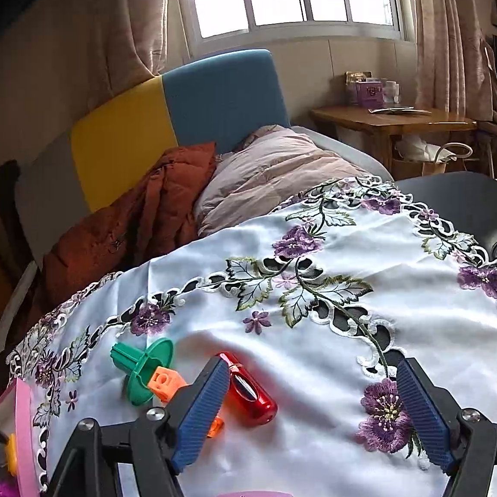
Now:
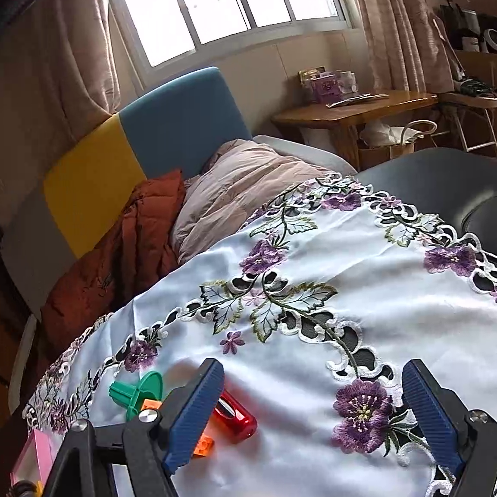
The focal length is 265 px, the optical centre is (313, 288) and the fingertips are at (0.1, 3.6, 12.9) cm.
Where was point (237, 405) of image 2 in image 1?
[258, 387]
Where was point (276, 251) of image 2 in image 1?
[312, 239]
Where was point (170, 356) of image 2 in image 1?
[184, 326]
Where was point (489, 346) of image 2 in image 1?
out of view
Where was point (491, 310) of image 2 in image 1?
out of view
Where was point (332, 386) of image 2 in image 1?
[361, 381]
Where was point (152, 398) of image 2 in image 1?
[159, 366]
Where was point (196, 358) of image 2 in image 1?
[215, 332]
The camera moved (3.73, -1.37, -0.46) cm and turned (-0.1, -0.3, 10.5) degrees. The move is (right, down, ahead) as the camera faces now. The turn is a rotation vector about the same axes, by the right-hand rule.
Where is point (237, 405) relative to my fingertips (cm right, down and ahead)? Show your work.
Same point in image 1: (258, 387)
Lens distortion: too large to triangulate
Depth by eye ≈ 20.1 cm
Right of the camera ≈ -6.3 cm
Down from the camera ≈ 9.8 cm
Offset = (right, down, depth) − fingertips = (-6.3, 9.8, 20.1) − (0.1, 3.6, 12.9) = (-6.4, 6.2, 7.2) cm
Would closing now pinch that exact spot? no
